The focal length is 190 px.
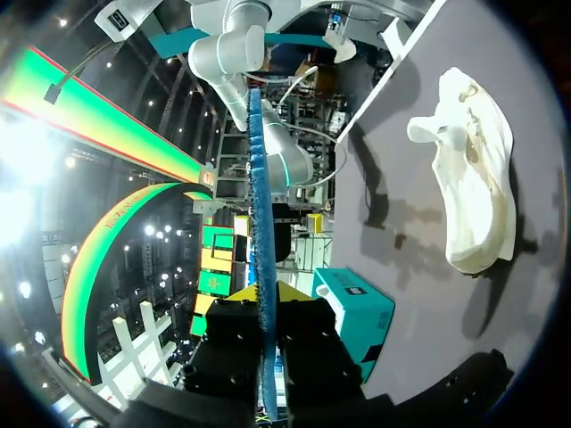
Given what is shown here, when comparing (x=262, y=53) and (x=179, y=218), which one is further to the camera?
(x=179, y=218)

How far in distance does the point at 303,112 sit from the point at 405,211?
2834mm

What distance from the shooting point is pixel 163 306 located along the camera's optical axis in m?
5.00

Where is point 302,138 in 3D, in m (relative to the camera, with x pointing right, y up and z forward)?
(0.326, 1.035, 2.461)

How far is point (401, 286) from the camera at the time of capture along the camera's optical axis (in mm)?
349

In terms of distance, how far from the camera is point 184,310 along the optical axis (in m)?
6.04

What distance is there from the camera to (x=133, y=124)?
9.458 feet

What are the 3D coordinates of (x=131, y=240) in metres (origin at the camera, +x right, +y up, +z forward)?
(-3.912, -0.713, 3.842)

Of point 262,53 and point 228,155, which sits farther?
point 228,155

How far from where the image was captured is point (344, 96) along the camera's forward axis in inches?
100.20

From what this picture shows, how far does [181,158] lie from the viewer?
4967 mm

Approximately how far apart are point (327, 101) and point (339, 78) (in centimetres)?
90.3

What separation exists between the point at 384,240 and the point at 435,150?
0.28 metres

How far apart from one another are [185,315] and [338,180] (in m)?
7.79

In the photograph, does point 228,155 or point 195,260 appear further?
point 195,260

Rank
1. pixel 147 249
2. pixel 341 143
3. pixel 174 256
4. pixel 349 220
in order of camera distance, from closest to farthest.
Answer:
pixel 349 220 → pixel 341 143 → pixel 147 249 → pixel 174 256

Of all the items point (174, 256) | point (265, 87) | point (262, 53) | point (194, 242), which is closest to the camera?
point (262, 53)

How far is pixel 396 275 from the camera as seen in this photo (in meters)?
0.38

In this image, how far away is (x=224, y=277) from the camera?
273.75 inches

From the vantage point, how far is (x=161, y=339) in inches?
174.96

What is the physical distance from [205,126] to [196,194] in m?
2.74

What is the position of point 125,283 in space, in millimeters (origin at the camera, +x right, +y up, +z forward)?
(-4092, -1855, 3510)

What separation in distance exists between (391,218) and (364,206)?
181 millimetres
